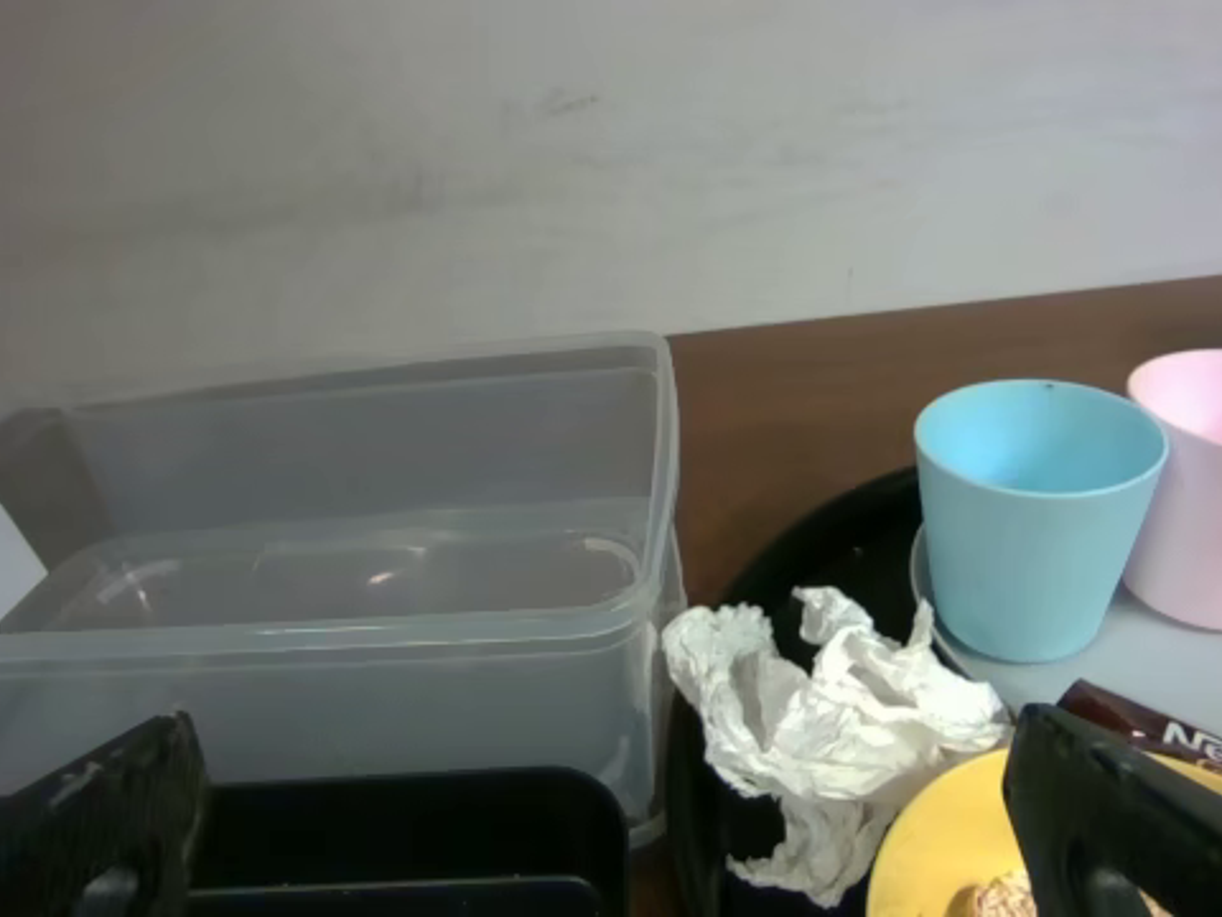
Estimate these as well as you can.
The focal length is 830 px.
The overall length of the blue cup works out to 10.1 cm.
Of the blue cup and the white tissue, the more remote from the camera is the blue cup.
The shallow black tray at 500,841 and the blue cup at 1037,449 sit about 23.2 cm from each other.
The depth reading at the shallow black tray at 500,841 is 25.3 cm.
